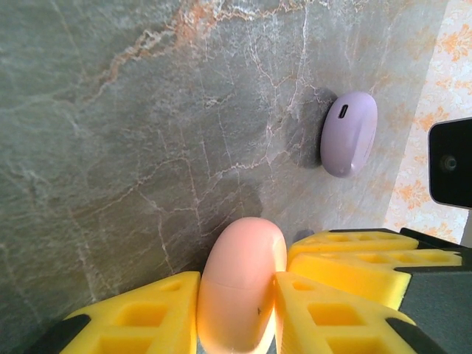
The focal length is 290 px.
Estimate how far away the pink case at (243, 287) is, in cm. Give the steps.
True size: about 2.0 cm
Opposite edges: (201, 280), (269, 292)
Size in the image = sqrt((269 - 201)^2 + (292 - 280)^2) = 69 px
Distance from the camera = focal length * true size / size in the image = 290 * 2.0 / 69 = 8.4 cm
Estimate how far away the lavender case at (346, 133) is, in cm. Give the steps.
True size: about 4.7 cm
Opposite edges: (335, 176), (359, 91)
Size in the image = sqrt((359 - 335)^2 + (176 - 91)^2) = 88 px
Distance from the camera = focal length * true size / size in the image = 290 * 4.7 / 88 = 15.5 cm
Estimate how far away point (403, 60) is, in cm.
29.7
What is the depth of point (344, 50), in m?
0.156
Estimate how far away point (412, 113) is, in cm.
47.9
